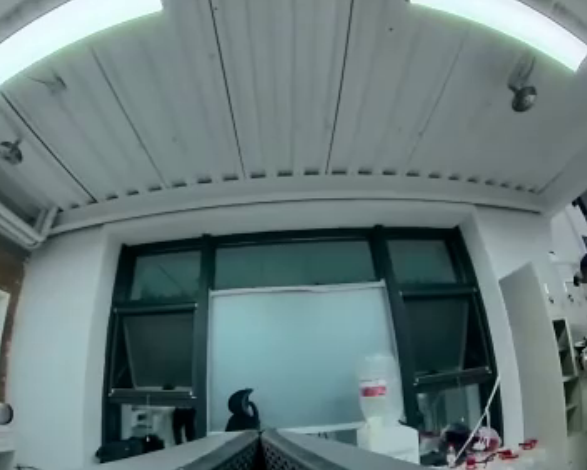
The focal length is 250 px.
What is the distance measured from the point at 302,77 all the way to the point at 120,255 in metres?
2.22

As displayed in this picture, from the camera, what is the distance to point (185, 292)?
2.23 meters

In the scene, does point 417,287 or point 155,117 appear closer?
point 155,117

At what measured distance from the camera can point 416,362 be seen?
202.8 cm

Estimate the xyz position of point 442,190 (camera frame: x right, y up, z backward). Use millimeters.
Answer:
(1453, 487, -2411)

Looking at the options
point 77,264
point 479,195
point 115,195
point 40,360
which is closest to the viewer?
point 40,360

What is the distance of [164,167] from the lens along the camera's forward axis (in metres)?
2.04

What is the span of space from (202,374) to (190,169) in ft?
5.63

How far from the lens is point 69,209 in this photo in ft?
7.08

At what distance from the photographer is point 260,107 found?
5.742ft

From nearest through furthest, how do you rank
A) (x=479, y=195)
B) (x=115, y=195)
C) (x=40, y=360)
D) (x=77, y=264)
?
(x=40, y=360)
(x=77, y=264)
(x=115, y=195)
(x=479, y=195)

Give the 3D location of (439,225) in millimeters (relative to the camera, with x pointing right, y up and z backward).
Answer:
(1557, 157, -2620)

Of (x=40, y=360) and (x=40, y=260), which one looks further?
(x=40, y=260)

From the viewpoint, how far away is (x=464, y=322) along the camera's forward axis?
7.147 ft

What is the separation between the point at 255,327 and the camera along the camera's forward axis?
2000mm

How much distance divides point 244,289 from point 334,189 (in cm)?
119.6

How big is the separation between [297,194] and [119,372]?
2.27m

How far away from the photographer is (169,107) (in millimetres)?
1630

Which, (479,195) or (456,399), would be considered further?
(479,195)

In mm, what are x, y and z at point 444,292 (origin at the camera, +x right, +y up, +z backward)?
(1410, -464, -2161)

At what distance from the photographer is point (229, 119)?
1.79 m

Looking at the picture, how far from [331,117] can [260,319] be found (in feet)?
5.47

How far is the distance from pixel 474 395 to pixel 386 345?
113.5 centimetres
